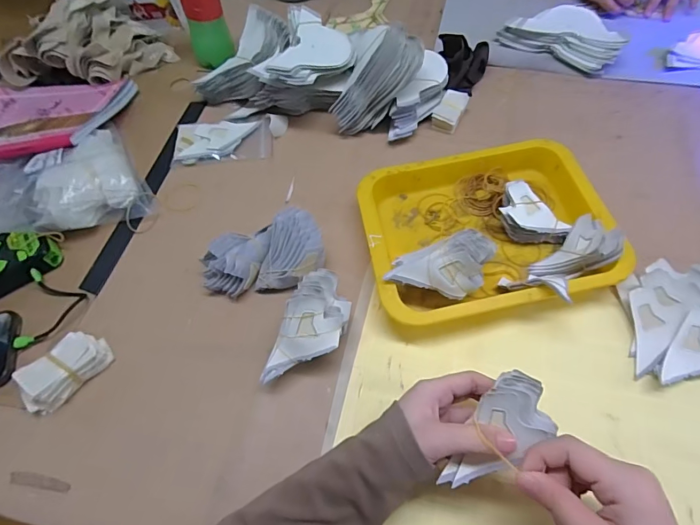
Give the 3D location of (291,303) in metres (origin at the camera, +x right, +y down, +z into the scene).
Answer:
(-0.050, 0.035, 0.379)

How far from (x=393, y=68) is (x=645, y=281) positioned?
0.368 metres

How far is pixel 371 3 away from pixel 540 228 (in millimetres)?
540

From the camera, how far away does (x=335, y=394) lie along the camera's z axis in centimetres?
40.4

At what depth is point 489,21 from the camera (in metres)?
0.657

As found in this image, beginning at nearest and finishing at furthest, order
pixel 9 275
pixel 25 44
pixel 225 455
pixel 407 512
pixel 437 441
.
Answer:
1. pixel 437 441
2. pixel 407 512
3. pixel 225 455
4. pixel 9 275
5. pixel 25 44

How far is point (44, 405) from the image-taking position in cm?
41.5

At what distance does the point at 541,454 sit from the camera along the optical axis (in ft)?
0.905

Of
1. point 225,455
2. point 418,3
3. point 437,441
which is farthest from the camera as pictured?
point 418,3

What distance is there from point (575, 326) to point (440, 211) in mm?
188

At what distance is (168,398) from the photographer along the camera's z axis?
43.1cm

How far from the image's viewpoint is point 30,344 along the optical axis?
45.4 cm

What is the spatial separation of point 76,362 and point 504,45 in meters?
0.692

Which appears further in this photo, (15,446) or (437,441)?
(15,446)

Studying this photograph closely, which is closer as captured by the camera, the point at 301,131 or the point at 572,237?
the point at 572,237

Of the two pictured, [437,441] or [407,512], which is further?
[407,512]

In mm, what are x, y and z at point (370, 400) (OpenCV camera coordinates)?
(20, 127, 399)

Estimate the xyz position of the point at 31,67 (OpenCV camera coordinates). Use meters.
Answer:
(-0.458, -0.284, 0.628)

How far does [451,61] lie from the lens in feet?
1.861

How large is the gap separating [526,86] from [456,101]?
0.376 ft

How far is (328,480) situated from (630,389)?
0.915 ft

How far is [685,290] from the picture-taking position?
14.54 inches

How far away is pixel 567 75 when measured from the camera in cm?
57.9
